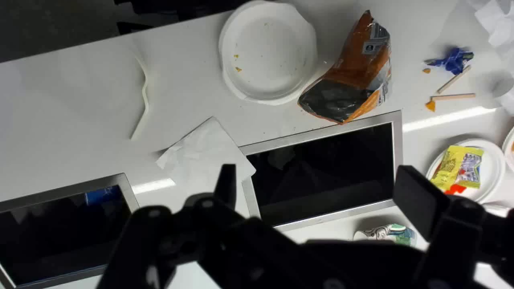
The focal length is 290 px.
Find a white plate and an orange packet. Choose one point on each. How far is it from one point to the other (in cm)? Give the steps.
White plate: at (272, 52), depth ≈ 43.9 cm
Orange packet: at (355, 70), depth ≈ 35.3 cm
Difference in the image plane ≈ 10.7 cm
Depth difference = 43.9 − 35.3 = 8.6 cm
Distance = √(difference in the image plane² + depth difference²) = √(10.7² + 8.6²) = 13.7 cm
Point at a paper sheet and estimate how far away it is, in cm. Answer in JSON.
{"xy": [204, 153], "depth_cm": 48.6}
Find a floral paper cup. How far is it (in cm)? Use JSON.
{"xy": [396, 233], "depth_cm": 54.2}
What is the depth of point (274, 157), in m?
0.507
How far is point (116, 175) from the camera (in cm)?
48.6
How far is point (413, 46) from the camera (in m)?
0.457
